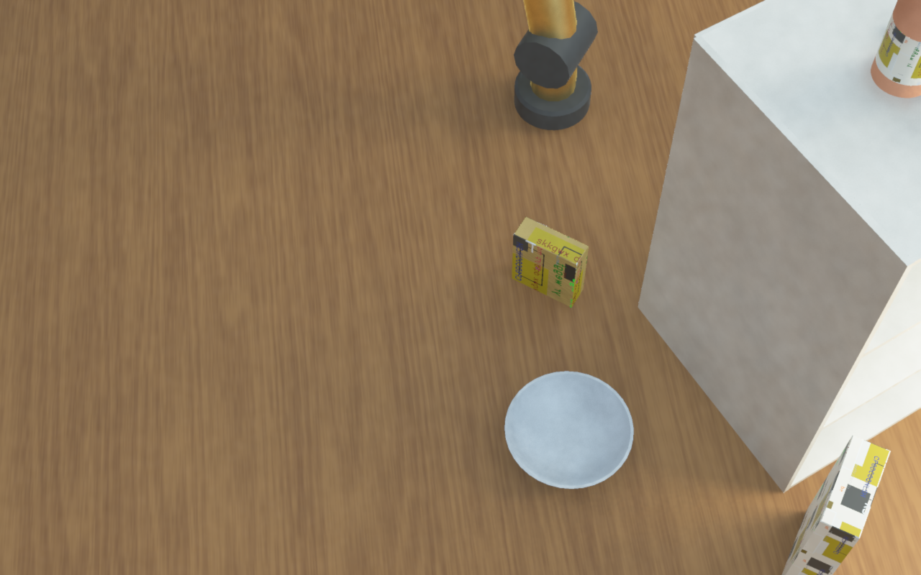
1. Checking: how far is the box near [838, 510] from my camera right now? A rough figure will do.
1.1 metres
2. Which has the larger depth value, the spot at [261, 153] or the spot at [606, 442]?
the spot at [261, 153]
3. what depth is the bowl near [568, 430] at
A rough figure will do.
1.3 metres
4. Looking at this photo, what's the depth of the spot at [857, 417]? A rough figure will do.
1.3 metres
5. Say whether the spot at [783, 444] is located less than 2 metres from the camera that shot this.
yes
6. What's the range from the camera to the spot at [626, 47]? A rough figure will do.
1.6 metres
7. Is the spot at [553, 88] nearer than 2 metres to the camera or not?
yes
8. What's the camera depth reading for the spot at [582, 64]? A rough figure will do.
1.6 metres
